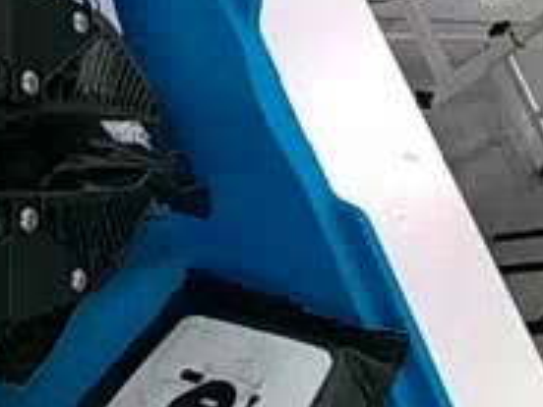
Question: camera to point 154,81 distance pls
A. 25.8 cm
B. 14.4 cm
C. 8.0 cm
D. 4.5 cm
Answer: A.

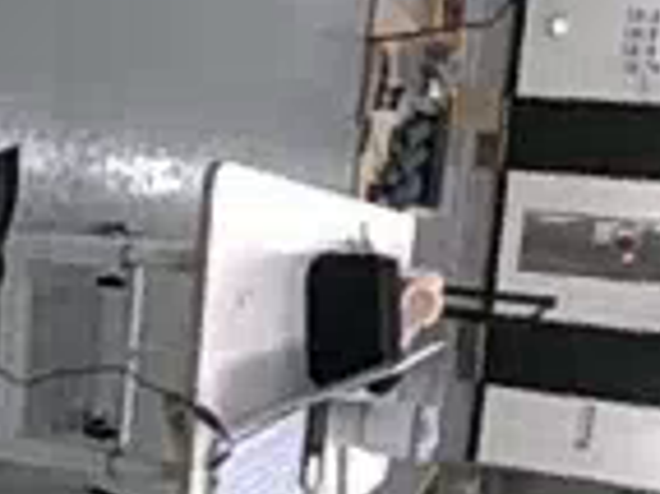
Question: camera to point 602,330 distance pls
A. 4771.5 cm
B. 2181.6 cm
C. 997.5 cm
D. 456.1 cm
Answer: C.

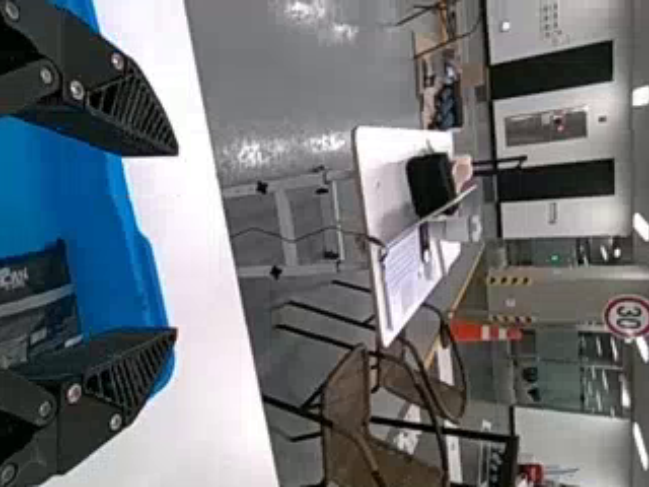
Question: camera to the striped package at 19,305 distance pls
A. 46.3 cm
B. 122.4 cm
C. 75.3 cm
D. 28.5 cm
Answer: D.

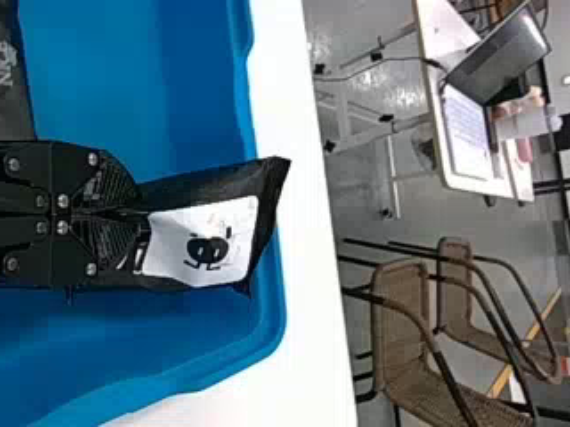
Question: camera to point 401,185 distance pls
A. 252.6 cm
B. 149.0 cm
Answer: A.

